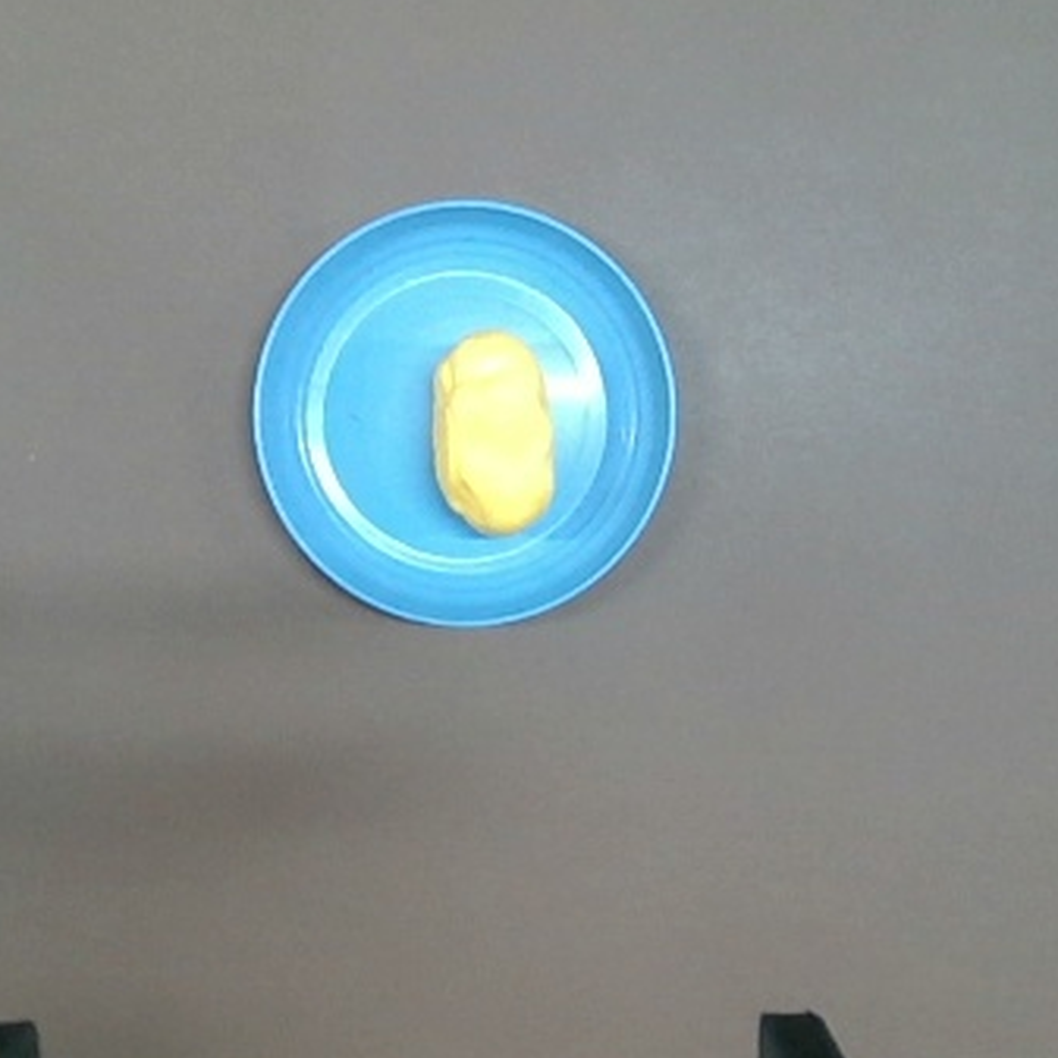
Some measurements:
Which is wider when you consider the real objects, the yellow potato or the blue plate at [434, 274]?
blue plate
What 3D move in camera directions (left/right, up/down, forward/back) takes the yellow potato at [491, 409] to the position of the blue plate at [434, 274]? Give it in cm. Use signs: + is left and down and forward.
2.6, -7.0, 3.8
